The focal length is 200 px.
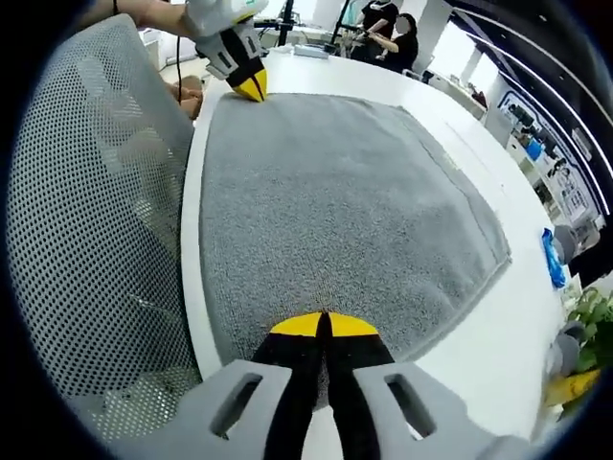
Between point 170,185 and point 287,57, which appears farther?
point 287,57

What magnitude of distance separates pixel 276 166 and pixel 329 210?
6.6 cm

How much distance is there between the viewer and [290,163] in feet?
0.607

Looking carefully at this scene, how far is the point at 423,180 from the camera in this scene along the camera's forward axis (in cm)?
22.5

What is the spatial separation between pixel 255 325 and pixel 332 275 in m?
0.062

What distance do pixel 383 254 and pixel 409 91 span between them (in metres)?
0.622

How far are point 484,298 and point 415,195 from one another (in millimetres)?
144

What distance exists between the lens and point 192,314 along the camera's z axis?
4.03 inches

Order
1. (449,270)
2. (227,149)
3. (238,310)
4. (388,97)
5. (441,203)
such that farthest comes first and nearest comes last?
(388,97) > (441,203) > (227,149) > (449,270) > (238,310)

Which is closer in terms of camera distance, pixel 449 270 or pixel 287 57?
pixel 449 270

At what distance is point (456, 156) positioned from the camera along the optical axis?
12.21 inches

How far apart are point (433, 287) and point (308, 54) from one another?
2.270 feet

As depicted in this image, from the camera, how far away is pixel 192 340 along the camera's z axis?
0.093m

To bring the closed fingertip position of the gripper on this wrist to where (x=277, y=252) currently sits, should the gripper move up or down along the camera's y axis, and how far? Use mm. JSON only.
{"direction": "up", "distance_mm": 35}

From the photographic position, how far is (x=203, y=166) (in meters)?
0.165

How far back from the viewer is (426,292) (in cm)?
14.3

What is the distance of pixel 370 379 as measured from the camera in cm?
4.9

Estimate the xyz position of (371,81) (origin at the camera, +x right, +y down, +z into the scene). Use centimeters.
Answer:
(14.4, -38.2, 43.8)

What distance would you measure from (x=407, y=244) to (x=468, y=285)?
0.089 metres

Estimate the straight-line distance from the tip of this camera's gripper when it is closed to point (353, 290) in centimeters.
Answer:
1.7

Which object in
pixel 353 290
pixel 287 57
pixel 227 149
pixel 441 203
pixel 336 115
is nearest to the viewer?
pixel 353 290

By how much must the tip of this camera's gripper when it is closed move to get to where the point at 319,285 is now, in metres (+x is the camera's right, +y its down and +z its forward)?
(-0.010, -0.014, 0.003)

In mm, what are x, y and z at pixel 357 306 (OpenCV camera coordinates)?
(27, 57, 128)

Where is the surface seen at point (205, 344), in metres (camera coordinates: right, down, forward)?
(-0.070, 0.075, 0.094)

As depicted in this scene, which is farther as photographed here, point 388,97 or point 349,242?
point 388,97

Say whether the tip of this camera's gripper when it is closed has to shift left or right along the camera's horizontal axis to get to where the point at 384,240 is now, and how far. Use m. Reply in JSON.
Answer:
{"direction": "right", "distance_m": 0.044}

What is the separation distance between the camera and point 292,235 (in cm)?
14.6
